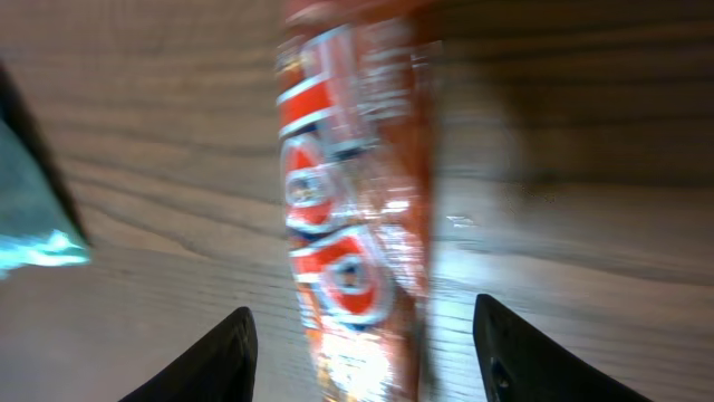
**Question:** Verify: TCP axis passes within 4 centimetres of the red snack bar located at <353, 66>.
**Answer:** nope

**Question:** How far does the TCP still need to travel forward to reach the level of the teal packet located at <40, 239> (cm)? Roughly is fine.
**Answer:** 8

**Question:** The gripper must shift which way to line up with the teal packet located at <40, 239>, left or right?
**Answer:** left

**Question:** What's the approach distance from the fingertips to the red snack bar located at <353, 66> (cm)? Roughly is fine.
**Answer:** 3

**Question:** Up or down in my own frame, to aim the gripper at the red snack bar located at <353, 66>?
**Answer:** up

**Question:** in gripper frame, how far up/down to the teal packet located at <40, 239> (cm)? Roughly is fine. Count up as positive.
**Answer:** -2

